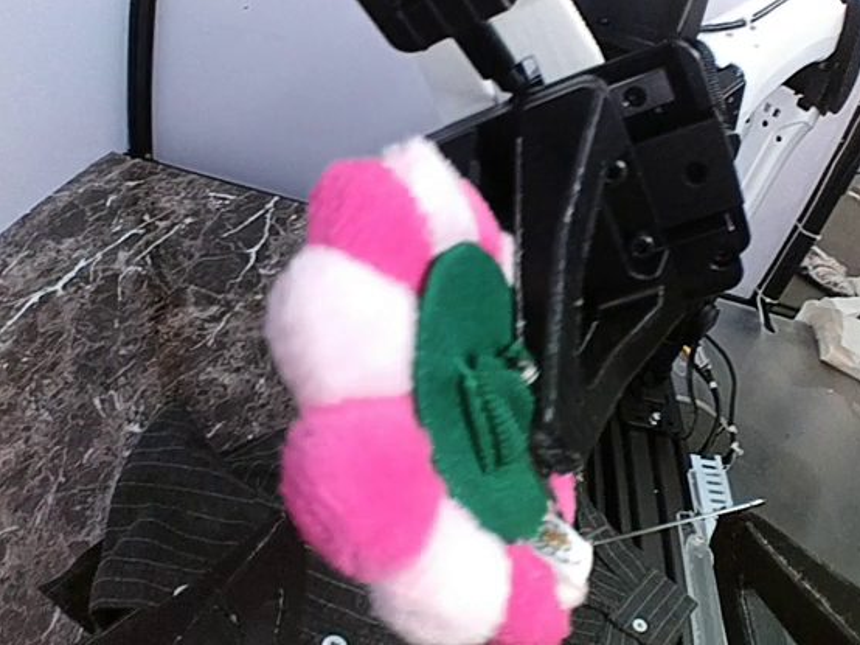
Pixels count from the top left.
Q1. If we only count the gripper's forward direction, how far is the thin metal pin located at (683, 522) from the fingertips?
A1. approx. 23.3 centimeters

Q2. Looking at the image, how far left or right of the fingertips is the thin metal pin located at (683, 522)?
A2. right 17.3 centimeters

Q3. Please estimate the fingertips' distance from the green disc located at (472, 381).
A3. approx. 5.3 centimeters

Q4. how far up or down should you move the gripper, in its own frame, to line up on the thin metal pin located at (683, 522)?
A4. down 29.4 centimeters

